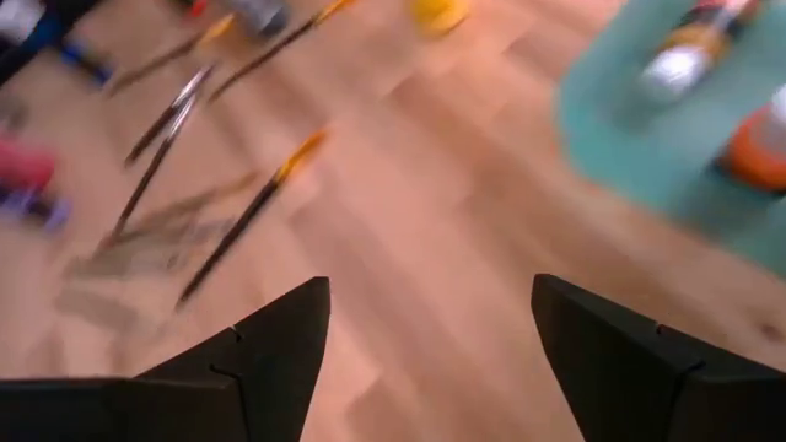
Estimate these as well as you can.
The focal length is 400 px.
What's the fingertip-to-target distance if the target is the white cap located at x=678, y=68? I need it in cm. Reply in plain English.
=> My estimate: 23.0cm.
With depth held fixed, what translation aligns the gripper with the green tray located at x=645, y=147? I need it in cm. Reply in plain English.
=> Just 14.6cm right and 1.1cm up.
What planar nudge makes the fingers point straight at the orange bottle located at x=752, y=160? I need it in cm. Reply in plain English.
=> It needs 16.2cm right and 1.6cm up.
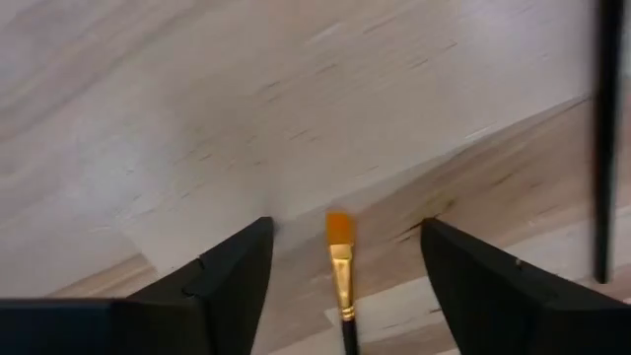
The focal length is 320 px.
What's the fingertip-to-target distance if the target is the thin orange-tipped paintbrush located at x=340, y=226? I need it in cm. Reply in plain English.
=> My estimate: 0.5cm.
